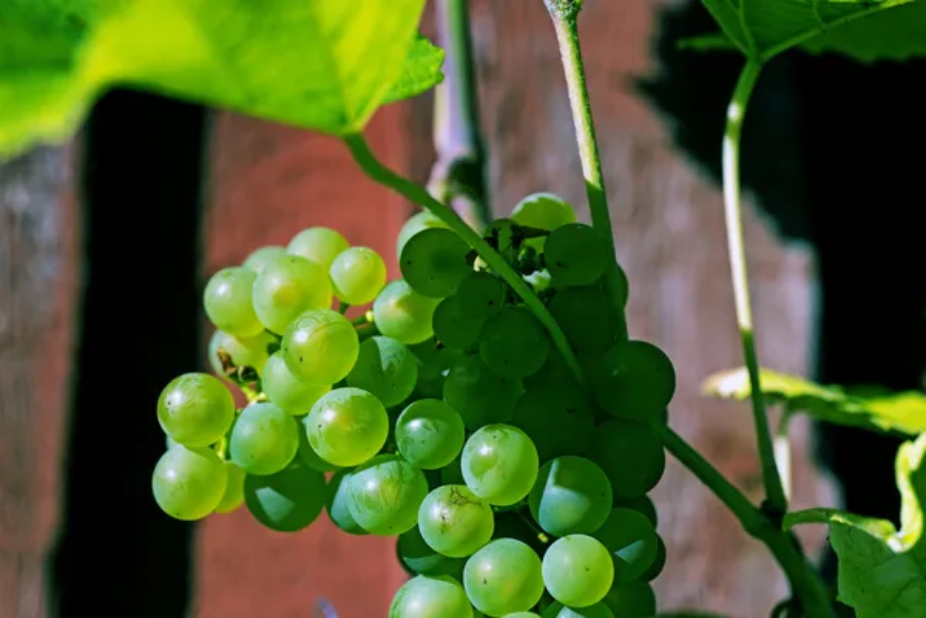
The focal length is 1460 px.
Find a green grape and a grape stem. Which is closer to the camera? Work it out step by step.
Green grape: pixel (570, 496), depth ~ 23.9 cm
Grape stem: pixel (743, 283), depth ~ 28.4 cm
Compare the depths: 23.9 < 28.4
Closer: green grape
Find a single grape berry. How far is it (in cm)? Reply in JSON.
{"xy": [195, 410], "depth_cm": 25.4}
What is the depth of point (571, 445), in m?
0.247
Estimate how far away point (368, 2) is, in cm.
19.9
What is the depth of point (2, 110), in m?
0.194
